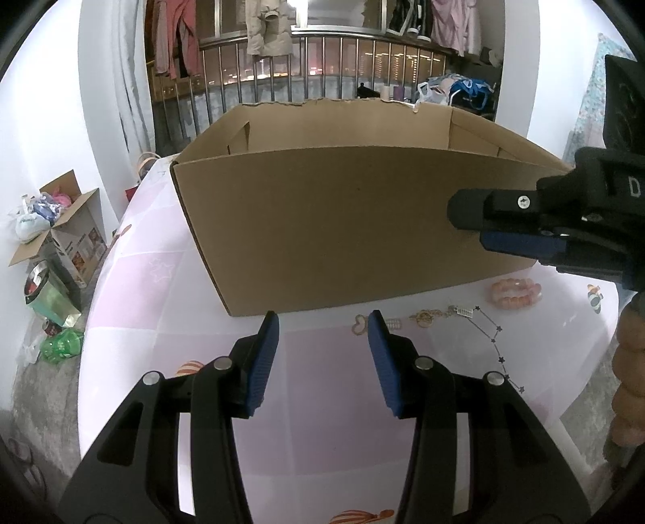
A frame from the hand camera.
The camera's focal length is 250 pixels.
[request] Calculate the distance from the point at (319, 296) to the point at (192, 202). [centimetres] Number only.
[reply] 9.8
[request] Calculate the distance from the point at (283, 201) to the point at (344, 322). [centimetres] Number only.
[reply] 9.5
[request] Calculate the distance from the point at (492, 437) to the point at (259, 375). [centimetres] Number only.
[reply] 8.0
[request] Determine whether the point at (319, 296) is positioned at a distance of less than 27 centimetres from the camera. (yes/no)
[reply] yes
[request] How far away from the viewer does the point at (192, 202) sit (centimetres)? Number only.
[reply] 10.1
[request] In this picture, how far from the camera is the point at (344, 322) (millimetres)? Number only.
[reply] 165
